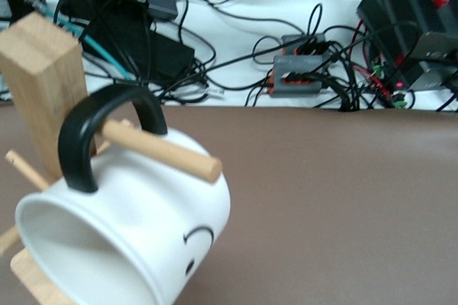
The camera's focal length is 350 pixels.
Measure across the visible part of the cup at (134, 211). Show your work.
Physical size ≈ 8.4 cm
Endpoints: (61, 167), (205, 254)
Size in pixels = √((205 − 61)² + (254 − 167)²) = 168 px
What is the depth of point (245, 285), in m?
0.452
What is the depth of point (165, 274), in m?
0.155
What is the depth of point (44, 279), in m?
0.411
